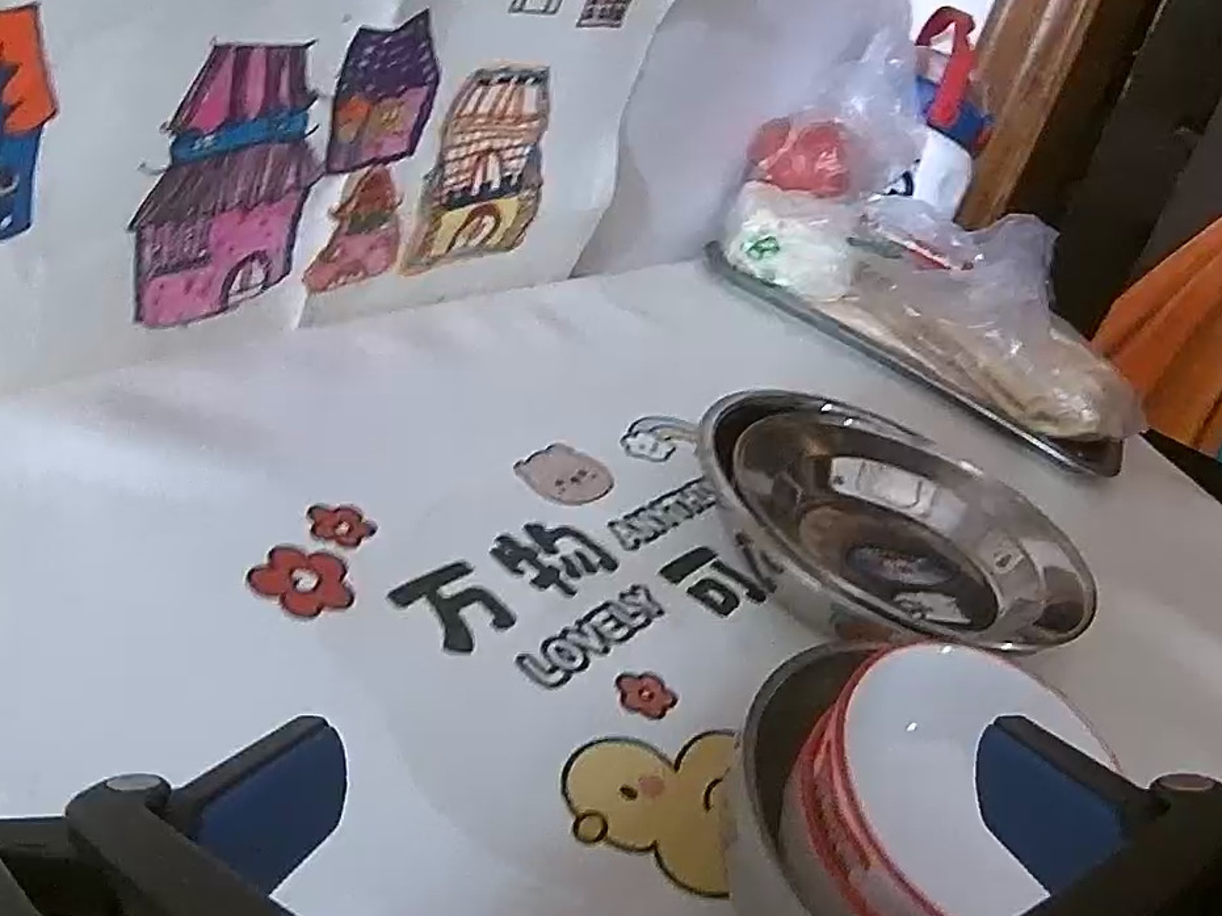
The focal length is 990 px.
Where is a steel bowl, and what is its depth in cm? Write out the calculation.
Location: (872, 536)
Edges: (701, 437), (1061, 642)
Span in the image = √((1061 − 701)² + (642 − 437)²) = 414 px
Physical span ≈ 15.5 cm
Depth = focal length × physical span ÷ span in the image = 990 × 15.5 ÷ 414 = 37.1 cm
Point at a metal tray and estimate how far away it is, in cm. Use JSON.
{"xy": [1097, 458], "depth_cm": 57.6}
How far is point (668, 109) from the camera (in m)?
0.54
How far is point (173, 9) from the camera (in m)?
0.26
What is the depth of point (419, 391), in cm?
38.7
